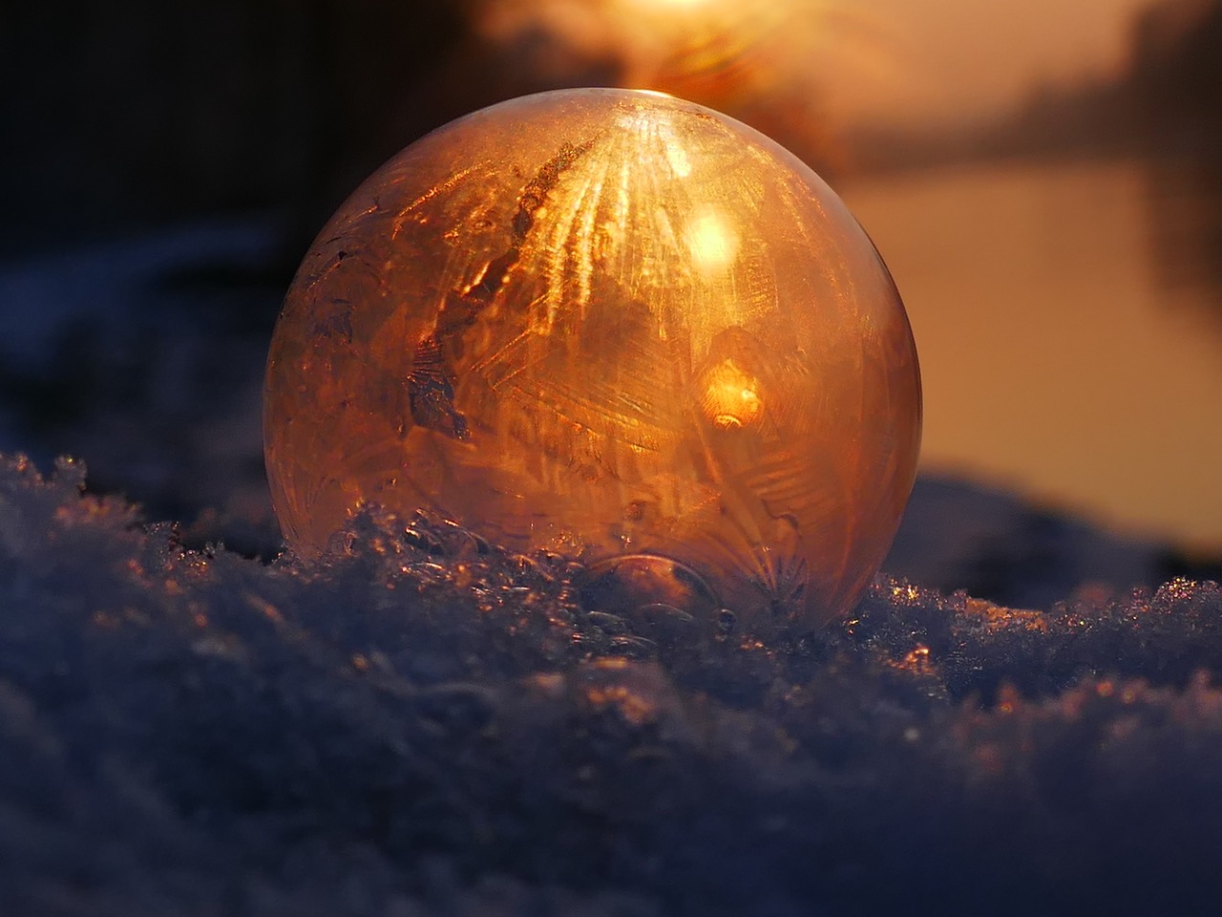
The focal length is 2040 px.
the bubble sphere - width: 4.9 centimeters
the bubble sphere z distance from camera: 15.2 centimeters
